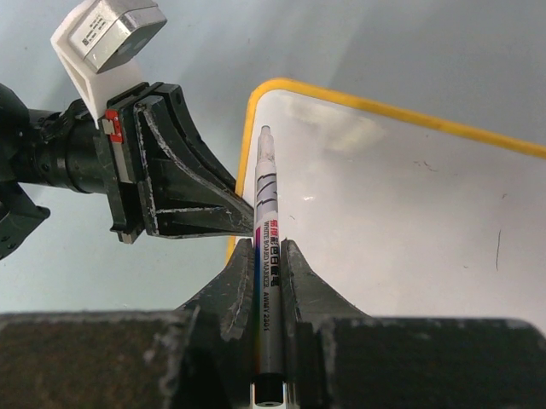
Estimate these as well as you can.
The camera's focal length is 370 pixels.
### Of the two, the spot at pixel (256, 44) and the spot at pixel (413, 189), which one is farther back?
spot at pixel (256, 44)

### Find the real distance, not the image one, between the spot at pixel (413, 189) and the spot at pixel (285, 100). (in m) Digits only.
0.095

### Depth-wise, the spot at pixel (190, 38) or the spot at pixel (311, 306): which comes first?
spot at pixel (311, 306)

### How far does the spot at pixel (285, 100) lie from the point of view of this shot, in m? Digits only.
0.211

